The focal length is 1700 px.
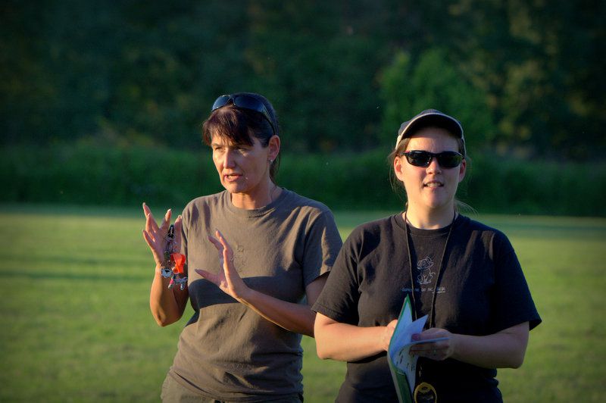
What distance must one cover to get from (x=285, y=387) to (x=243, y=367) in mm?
172

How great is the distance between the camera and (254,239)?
6.17 meters

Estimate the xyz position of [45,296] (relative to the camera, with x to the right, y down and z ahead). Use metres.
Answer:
(-3.82, 1.41, 25.25)

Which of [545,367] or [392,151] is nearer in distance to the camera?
[392,151]

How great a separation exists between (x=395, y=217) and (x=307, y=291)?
2.32 feet

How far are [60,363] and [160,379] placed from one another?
1633 millimetres

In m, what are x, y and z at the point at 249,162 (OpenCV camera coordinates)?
(-0.19, -0.14, 6.12)

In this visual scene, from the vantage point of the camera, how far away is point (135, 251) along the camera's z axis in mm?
38875

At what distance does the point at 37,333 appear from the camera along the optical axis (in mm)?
19281

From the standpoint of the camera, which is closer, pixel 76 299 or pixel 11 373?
pixel 11 373

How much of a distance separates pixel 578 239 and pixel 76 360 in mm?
36311

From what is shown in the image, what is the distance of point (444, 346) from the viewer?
4836 millimetres

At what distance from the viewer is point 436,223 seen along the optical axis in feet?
17.3

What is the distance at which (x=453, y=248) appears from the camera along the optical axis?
204 inches

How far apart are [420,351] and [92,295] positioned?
21203 mm

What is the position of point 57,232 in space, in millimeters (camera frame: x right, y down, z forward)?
(-6745, 863, 46750)

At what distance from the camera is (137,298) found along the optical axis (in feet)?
83.4

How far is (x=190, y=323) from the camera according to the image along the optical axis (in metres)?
6.31

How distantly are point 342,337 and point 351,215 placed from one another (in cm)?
6410

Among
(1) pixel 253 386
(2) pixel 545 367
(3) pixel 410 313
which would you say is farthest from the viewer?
(2) pixel 545 367

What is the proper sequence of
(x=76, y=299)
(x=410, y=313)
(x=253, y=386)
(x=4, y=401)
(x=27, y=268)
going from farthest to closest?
(x=27, y=268)
(x=76, y=299)
(x=4, y=401)
(x=253, y=386)
(x=410, y=313)

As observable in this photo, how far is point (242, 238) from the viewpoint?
6.21 metres
